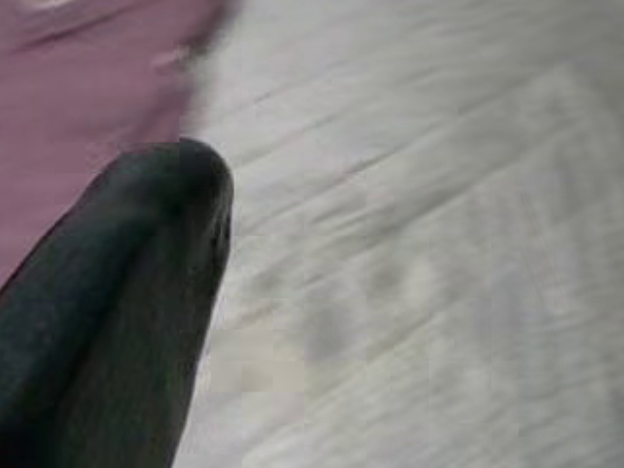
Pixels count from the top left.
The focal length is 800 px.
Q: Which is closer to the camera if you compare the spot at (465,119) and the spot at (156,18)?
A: The spot at (465,119).
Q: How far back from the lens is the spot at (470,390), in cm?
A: 55.3 centimeters.
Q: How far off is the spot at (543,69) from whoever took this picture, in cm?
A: 87.3 centimeters.
